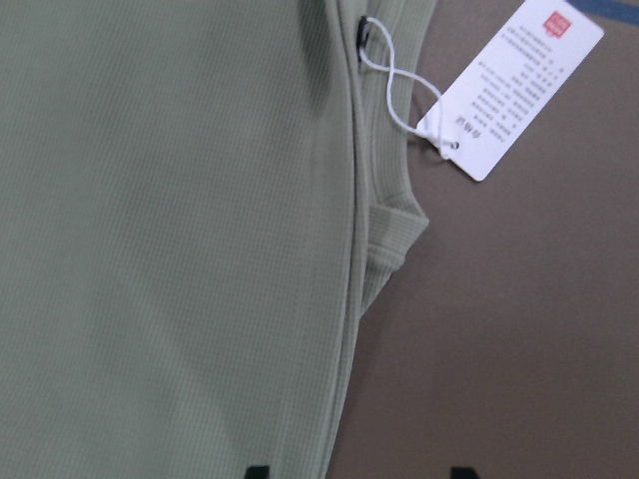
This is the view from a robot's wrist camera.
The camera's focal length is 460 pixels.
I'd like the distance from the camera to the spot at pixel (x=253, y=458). 18.7 cm.
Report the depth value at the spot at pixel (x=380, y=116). 21.4 cm.
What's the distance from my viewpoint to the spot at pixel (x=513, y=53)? 22.2 cm.
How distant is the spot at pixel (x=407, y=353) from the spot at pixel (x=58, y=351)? 15.0 cm.
